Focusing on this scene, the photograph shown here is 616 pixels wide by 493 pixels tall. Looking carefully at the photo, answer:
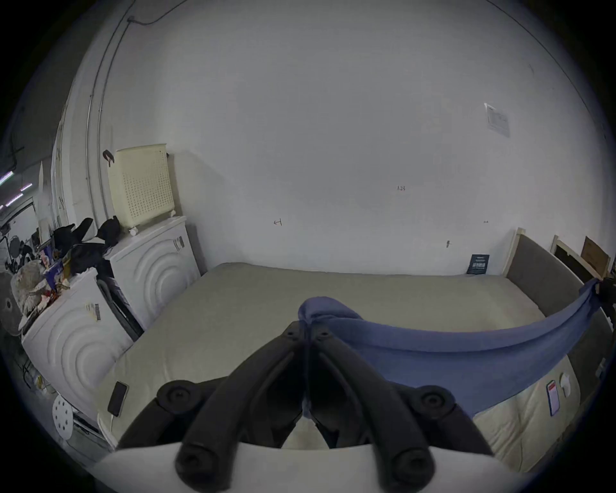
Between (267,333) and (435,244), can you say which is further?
(435,244)

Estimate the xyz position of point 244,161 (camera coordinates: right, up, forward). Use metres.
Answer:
(-0.343, 0.465, 0.879)

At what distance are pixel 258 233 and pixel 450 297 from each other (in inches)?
43.65

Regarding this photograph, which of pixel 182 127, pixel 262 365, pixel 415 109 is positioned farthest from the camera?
pixel 182 127

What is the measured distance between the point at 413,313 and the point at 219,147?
4.256 feet

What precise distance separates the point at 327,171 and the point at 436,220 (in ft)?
2.085

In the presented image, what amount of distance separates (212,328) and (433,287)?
1057 mm

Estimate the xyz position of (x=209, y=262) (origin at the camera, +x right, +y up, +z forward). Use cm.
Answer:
(-73.4, -11.2, 123.1)

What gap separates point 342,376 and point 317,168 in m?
0.887

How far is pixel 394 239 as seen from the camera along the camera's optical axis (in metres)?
0.902

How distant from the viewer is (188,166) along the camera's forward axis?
0.945m

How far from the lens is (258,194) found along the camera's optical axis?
3.099 feet

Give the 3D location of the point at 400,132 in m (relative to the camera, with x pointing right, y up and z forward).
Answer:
(0.434, 0.545, 0.676)

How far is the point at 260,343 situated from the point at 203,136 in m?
1.139

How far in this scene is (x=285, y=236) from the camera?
102.1 cm

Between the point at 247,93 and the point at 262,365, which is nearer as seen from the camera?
the point at 262,365

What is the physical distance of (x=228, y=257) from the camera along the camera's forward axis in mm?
1169

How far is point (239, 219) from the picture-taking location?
1.031 m

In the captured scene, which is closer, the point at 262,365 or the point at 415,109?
the point at 262,365

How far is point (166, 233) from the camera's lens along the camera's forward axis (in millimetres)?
830

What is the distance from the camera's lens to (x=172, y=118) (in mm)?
804

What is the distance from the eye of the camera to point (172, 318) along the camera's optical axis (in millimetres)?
640

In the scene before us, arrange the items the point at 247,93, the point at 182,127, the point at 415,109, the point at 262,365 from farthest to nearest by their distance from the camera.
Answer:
the point at 182,127 > the point at 247,93 > the point at 415,109 > the point at 262,365
